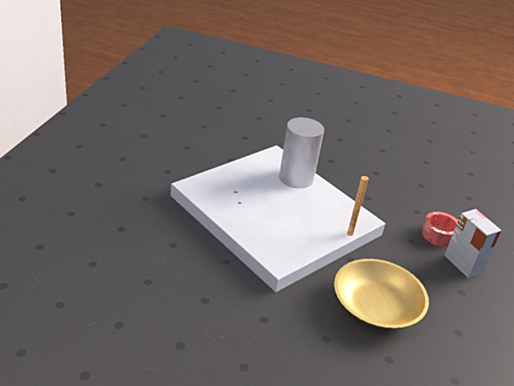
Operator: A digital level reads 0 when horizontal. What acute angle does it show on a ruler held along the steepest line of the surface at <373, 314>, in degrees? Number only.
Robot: 0
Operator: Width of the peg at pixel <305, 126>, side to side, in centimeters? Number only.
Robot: 4
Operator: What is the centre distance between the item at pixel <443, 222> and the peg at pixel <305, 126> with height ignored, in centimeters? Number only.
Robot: 17
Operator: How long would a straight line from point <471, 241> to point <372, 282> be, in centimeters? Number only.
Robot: 11
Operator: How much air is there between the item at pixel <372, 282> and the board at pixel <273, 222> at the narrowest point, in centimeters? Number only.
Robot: 2
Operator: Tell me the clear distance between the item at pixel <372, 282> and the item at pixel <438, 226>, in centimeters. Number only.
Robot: 8
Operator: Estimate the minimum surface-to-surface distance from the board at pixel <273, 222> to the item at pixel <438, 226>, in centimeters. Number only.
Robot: 5
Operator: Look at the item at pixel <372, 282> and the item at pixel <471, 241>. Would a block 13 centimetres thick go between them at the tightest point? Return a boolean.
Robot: False
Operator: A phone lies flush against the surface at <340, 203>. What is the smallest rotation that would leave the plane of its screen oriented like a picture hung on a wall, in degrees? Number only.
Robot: 90
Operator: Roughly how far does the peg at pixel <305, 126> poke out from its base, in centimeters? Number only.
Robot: 7
